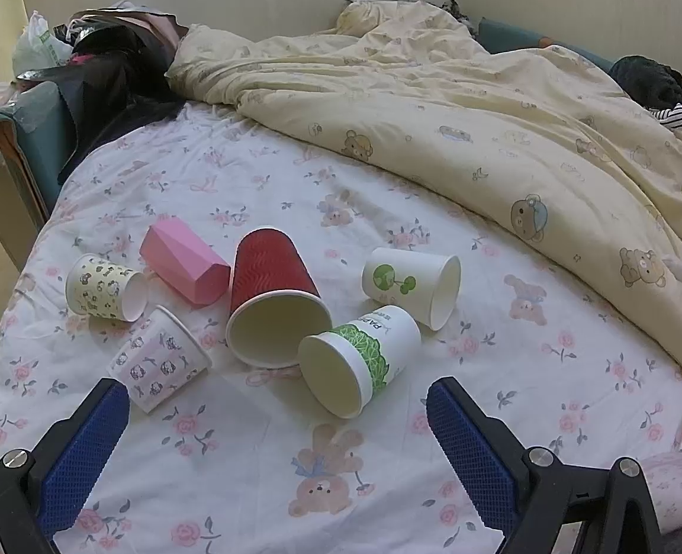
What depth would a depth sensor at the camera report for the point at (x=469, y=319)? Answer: 0.345 m
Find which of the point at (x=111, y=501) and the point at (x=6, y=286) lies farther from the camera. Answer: The point at (x=6, y=286)
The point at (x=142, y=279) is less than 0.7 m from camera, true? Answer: Yes
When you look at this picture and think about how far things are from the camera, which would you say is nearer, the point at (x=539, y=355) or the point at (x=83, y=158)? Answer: The point at (x=539, y=355)
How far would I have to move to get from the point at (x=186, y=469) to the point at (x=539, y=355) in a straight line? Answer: 0.322 m
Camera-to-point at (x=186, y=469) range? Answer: 0.233 m
